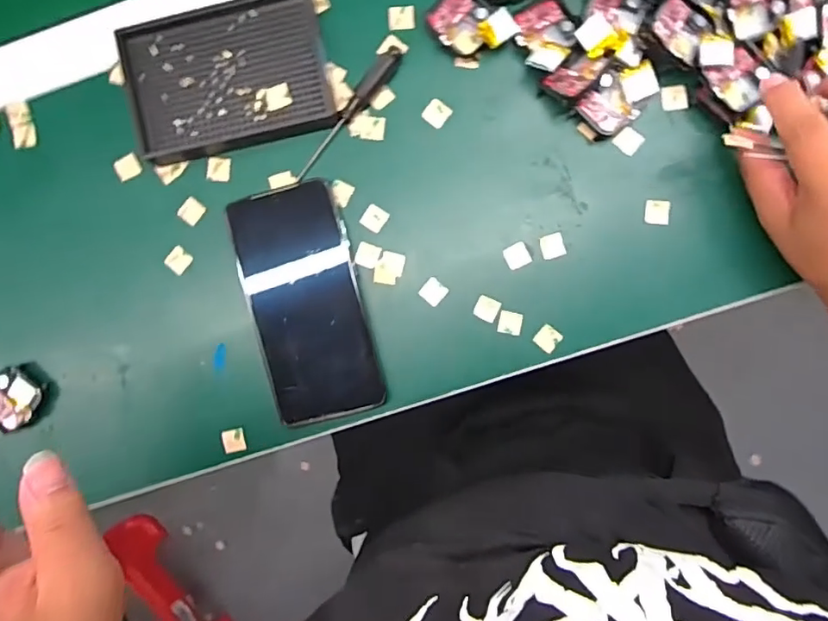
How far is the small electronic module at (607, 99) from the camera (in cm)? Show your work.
Edge pixels: (576, 111), (620, 73)
Real span parallel to the image plane ≈ 3.9 cm
Span in pixels = √((620 − 576)² + (111 − 73)²) = 58 px
Focal length ≈ 550 px
Depth = focal length × real span ÷ span in pixels = 550 × 3.9 ÷ 58 = 37.0 cm
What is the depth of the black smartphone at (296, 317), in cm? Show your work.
Edge pixels: (278, 188), (336, 416)
Real span parallel to the image plane ≈ 16.4 cm
Span in pixels = √((336 − 278)² + (416 − 188)²) = 235 px
Depth = focal length × real span ÷ span in pixels = 550 × 16.4 ÷ 235 = 38.4 cm
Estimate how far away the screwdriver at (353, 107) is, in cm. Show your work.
Edge pixels: (396, 46), (300, 181)
Real span parallel to the image plane ≈ 11.5 cm
Span in pixels = √((396 − 300)² + (181 − 46)²) = 166 px
Depth = focal length × real span ÷ span in pixels = 550 × 11.5 ÷ 166 = 38.1 cm
